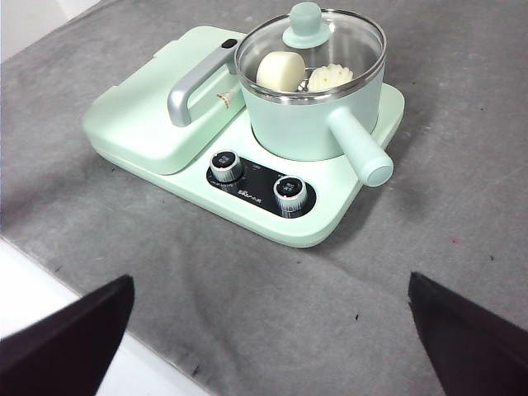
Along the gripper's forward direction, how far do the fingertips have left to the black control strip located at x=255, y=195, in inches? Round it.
10 in more.
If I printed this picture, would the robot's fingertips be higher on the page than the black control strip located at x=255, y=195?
No.
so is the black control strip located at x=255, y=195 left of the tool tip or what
yes
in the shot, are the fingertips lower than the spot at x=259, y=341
No.
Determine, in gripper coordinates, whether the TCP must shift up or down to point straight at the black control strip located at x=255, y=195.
To aim directly at the black control strip located at x=255, y=195, the end effector must shift, in its own frame, down.
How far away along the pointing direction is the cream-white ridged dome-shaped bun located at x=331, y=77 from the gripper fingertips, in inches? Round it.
Around 12 in forward.
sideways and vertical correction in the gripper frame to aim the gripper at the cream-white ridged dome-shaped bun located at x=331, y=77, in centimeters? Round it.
Go 6 cm to the right and 5 cm up.
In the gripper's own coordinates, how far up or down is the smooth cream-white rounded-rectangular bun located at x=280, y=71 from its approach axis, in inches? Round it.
You'd move 2 in up.
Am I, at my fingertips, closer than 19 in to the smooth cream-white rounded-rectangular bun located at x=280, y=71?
yes
